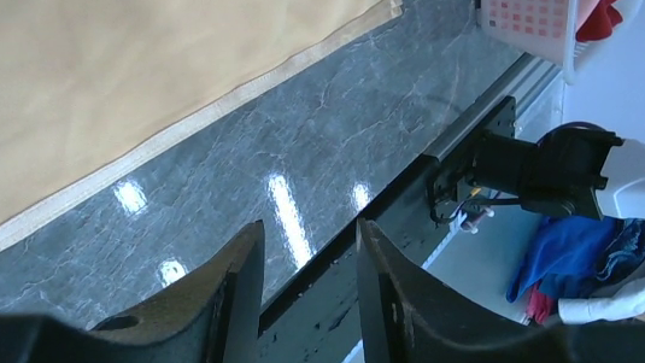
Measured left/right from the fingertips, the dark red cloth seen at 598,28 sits 24 centimeters right.
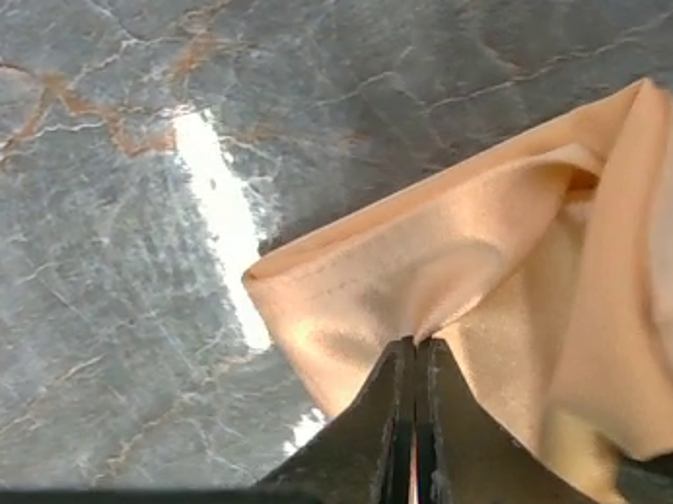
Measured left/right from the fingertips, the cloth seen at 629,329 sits 3 centimeters right.
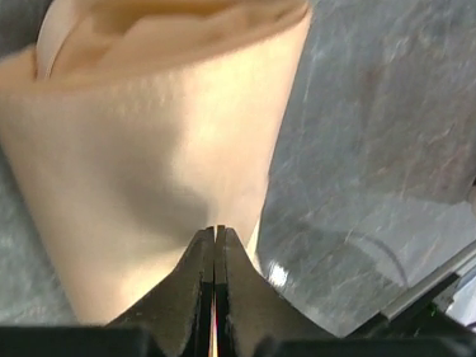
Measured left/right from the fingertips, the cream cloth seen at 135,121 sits 2 centimeters left.
